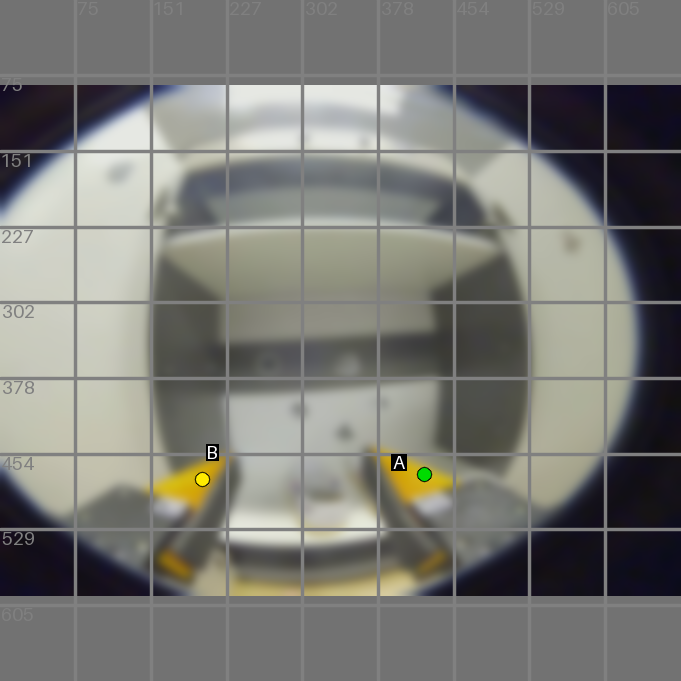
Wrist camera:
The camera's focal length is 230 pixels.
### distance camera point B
Approximately 81 mm.

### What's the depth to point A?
Approximately 100 mm.

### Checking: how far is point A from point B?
Approximately 120 mm.

